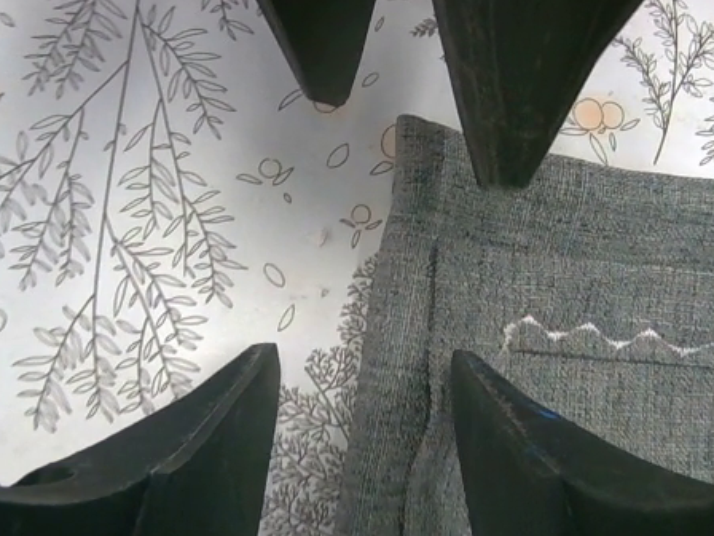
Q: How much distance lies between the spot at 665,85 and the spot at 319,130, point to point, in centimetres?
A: 11.0 centimetres
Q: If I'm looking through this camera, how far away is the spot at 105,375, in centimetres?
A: 16.2 centimetres
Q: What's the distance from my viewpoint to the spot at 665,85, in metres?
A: 0.195 metres
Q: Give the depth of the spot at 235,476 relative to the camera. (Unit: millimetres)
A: 104 millimetres
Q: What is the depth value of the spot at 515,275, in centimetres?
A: 17.6 centimetres
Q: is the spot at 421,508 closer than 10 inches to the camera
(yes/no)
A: yes
